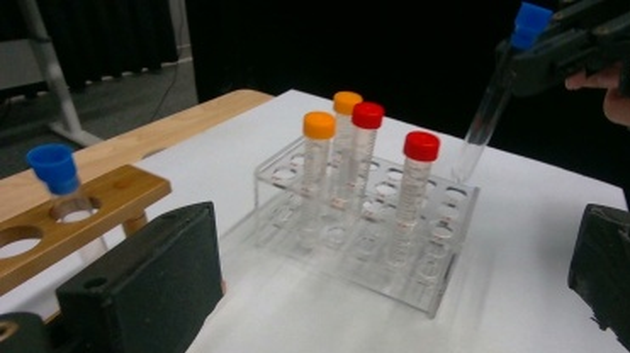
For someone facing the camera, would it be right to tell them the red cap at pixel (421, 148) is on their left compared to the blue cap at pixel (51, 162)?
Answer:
yes
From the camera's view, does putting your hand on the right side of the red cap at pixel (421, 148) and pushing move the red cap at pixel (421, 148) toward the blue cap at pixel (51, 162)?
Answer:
yes
